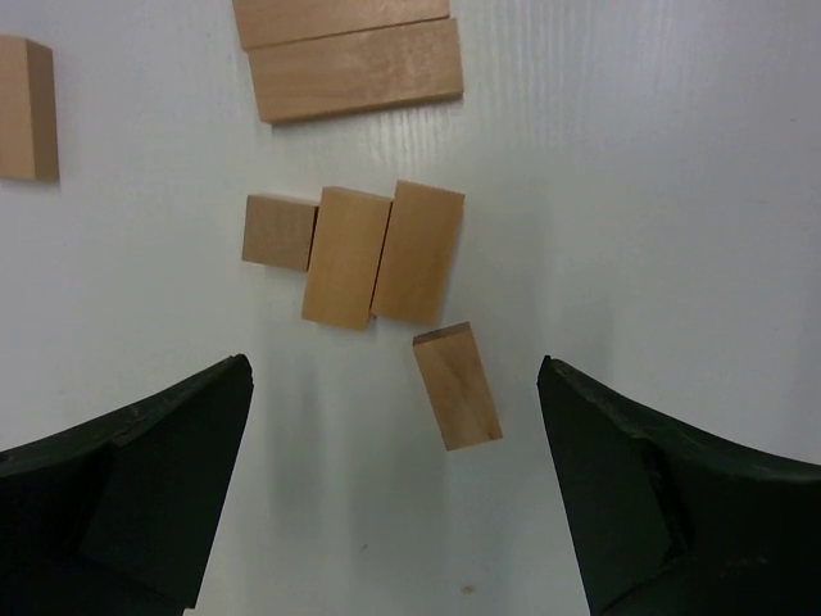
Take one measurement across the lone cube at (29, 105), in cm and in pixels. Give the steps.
Real size: about 5.0 cm
Endpoints: (29, 40), (29, 180)
Size in the image = 180 - 40 = 140 px
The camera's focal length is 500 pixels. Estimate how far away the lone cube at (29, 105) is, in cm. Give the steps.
Distance from the camera = focal length * real size / size in the image = 500 * 5.0 / 140 = 17.9 cm
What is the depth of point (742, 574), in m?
0.06
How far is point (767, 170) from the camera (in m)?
0.19
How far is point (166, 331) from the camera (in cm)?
21.8
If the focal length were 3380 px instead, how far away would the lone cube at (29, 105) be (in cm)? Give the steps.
Distance from the camera = focal length * real size / size in the image = 3380 * 5.0 / 140 = 120.7 cm
